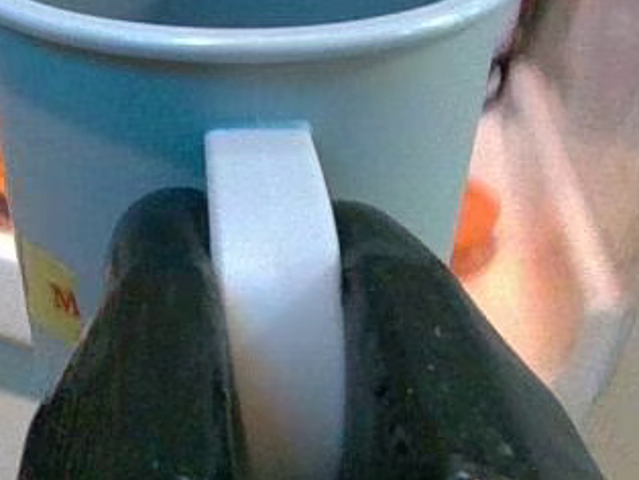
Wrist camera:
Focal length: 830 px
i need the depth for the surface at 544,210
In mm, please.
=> It's roughly 310 mm from the lens.
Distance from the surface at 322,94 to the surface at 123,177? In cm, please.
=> Best guess: 2.8 cm.
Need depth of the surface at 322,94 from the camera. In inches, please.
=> The depth is 3.7 in.
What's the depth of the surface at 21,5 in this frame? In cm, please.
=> It's 9.4 cm away.
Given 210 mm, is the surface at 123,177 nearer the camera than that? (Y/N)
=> Y
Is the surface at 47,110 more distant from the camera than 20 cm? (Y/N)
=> N
